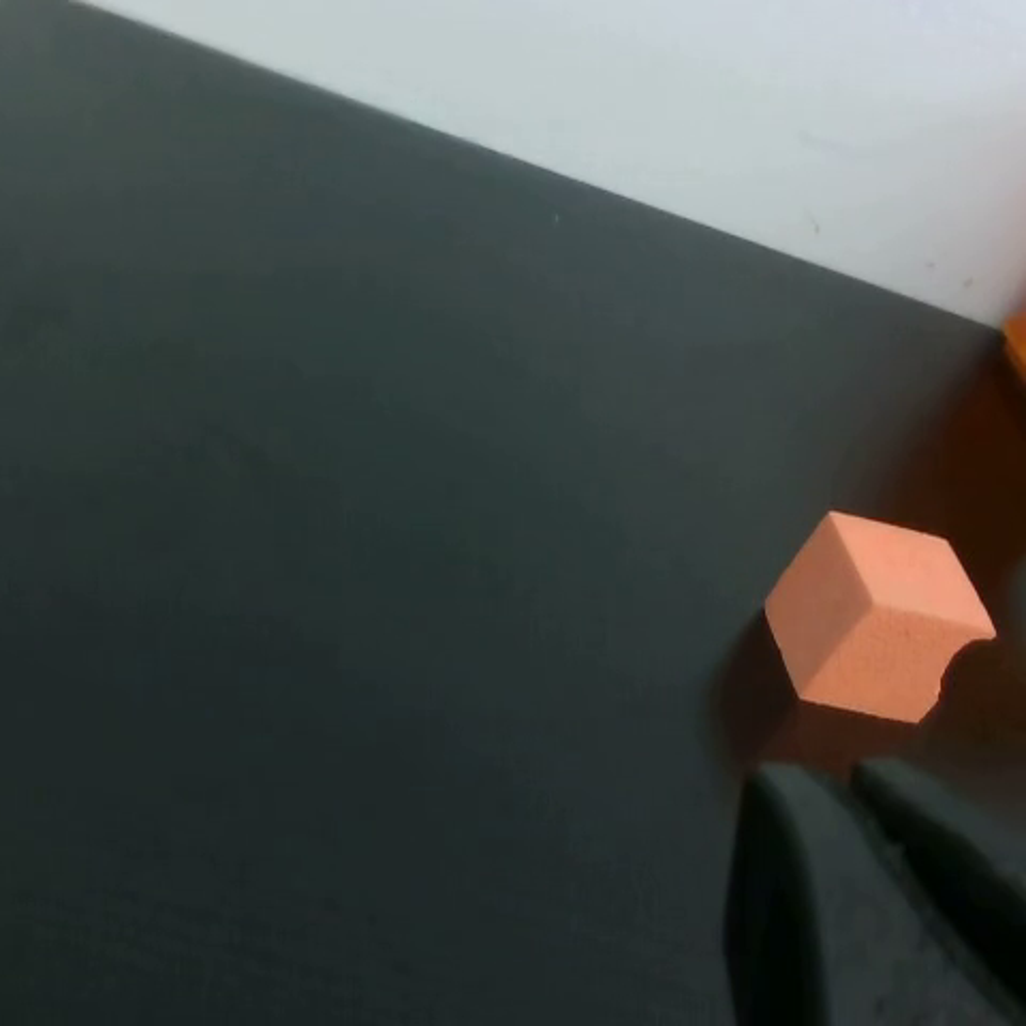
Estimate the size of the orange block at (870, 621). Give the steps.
Actual size ≈ 5.9 cm
Edge pixels: (803, 702), (940, 538)
Size in pixels = √((940 - 803)² + (702 - 538)²) = 214 px
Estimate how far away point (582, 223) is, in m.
0.539
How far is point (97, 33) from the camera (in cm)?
53.4
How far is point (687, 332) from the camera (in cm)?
49.1
